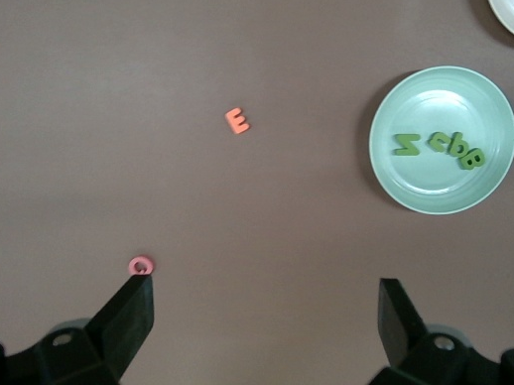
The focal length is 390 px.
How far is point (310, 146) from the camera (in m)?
0.53
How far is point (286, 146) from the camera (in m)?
0.53
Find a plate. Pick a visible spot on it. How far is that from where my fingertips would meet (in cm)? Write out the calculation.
Where the fingertips would meet: pixel (266, 296), depth ≈ 16.4 cm
Plate: pixel (443, 136), depth ≈ 52.3 cm
Forward = object depth - fingertip depth = 52.3 - 16.4 = 35.9 cm
Right of the fingertips ≈ 21.8 cm
Down from the fingertips ≈ -8.2 cm
Straight-line distance = √(forward² + right² + down²) = √(35.9² + 21.8² + (-8.2)²) = 42.8 cm
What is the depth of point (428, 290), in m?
0.57
